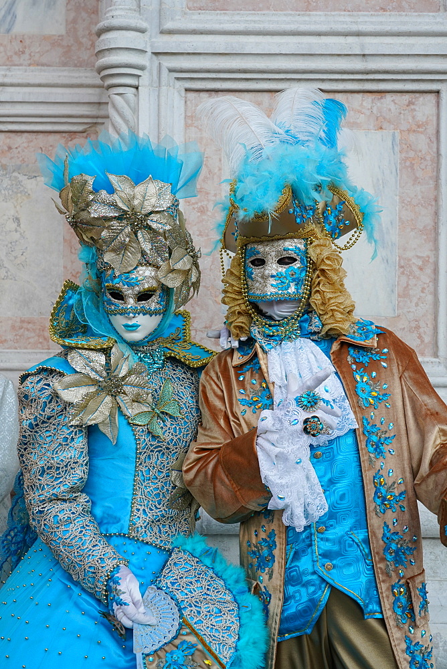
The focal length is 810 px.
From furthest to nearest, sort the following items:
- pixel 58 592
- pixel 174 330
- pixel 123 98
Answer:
pixel 123 98 > pixel 174 330 > pixel 58 592

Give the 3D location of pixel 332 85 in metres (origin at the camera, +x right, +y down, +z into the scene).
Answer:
(0.49, -1.12, 3.64)

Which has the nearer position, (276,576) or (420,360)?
(276,576)

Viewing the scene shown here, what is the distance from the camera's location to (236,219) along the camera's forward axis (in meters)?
2.71

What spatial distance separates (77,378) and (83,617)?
715mm

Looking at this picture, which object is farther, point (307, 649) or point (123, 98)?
point (123, 98)

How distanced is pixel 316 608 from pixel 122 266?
1.22 meters

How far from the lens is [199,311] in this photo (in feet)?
11.9

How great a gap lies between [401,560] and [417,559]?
0.08 meters

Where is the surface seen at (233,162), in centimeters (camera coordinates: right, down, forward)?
(3, -57, 270)

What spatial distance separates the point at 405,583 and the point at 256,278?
1.07 m

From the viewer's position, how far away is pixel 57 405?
2.53m

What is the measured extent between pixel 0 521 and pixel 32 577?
3.05 ft

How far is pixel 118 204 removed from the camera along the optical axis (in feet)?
8.49

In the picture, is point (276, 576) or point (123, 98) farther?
point (123, 98)

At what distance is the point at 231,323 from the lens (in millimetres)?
2766

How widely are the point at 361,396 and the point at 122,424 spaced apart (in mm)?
771

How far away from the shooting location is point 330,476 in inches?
100

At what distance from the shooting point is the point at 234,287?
9.05 ft

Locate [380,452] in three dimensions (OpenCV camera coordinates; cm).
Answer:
(50, 37, 256)

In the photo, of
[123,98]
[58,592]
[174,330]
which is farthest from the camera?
[123,98]

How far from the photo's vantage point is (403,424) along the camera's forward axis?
2592mm

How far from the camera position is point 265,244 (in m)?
2.65
